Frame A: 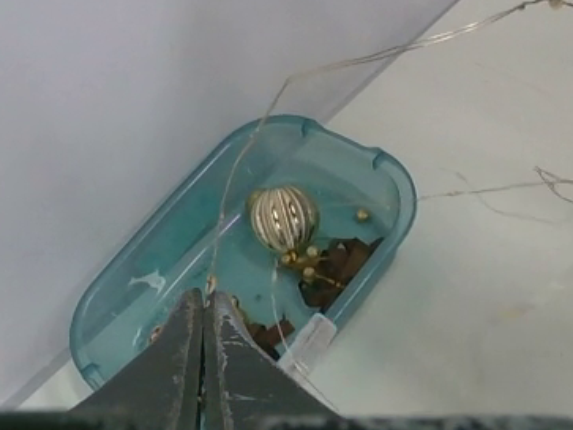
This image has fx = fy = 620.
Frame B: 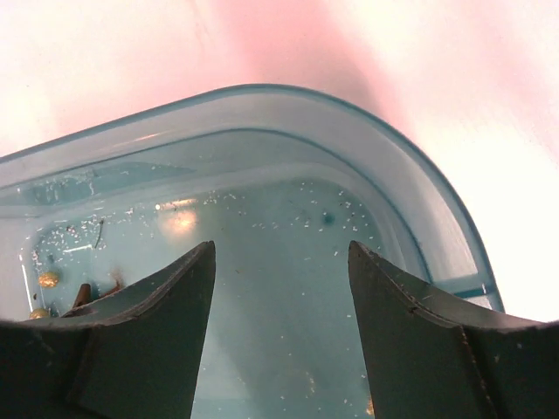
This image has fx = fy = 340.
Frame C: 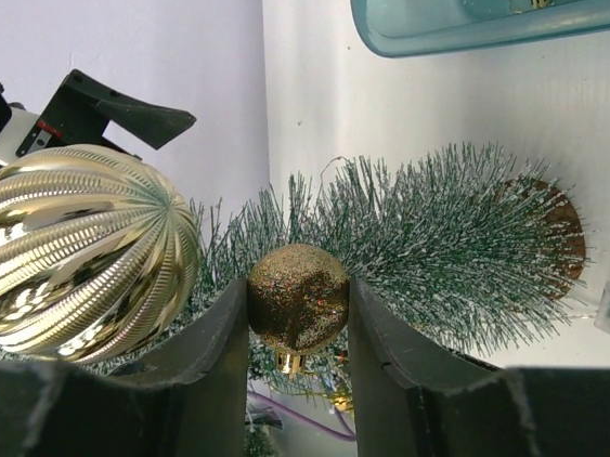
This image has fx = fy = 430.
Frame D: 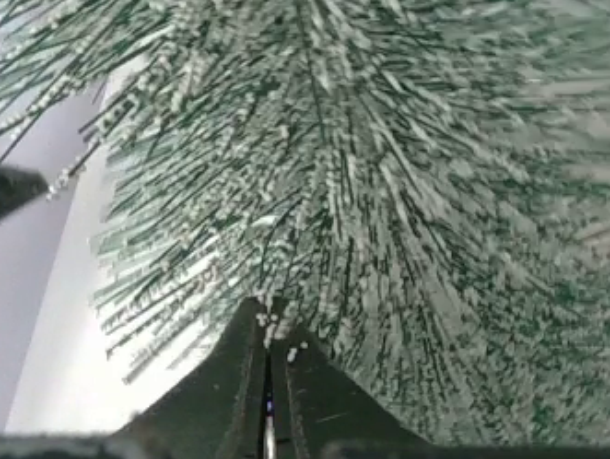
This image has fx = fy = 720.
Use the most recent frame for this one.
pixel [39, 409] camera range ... 67.3 cm
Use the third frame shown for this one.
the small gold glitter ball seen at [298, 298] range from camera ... 13.4 cm
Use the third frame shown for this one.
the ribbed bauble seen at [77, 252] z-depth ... 12.0 cm
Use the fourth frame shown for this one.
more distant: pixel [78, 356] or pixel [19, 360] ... pixel [19, 360]
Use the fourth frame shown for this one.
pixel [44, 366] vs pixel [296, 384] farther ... pixel [44, 366]
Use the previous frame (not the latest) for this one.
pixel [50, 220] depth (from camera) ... 12.2 cm
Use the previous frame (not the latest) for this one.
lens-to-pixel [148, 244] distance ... 13.0 cm
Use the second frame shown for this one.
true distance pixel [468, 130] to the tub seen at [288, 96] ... 9.1 cm
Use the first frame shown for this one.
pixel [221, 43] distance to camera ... 64.9 cm
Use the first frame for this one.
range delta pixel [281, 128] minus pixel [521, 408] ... 16.3 cm
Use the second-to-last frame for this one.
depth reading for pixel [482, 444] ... 4.3 cm
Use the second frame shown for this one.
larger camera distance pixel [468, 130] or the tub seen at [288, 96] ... the tub seen at [288, 96]
